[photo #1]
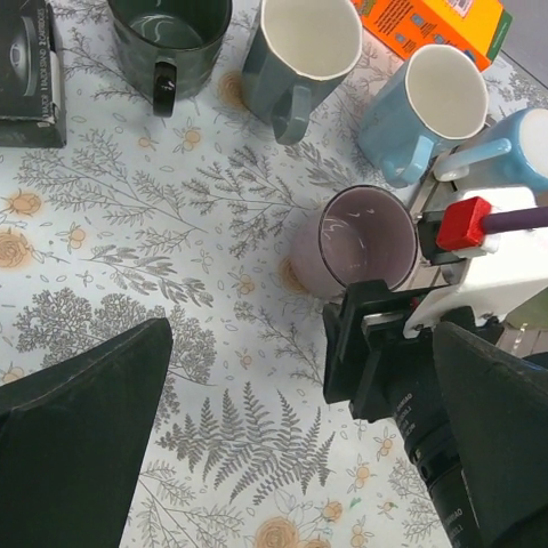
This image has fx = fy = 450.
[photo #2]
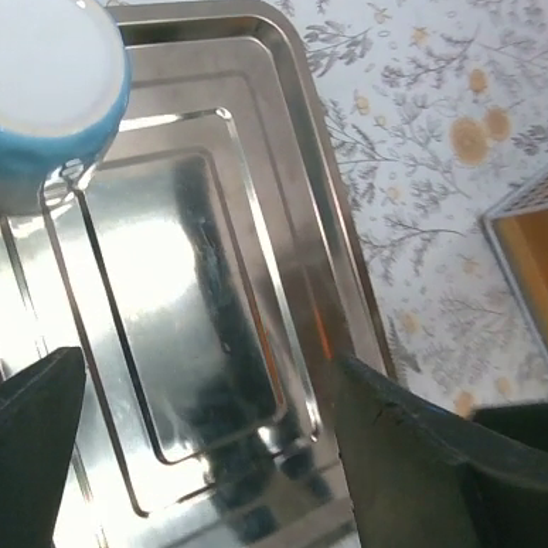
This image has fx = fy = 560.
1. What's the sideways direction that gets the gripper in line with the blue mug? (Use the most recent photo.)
Left
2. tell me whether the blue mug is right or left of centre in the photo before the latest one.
Right
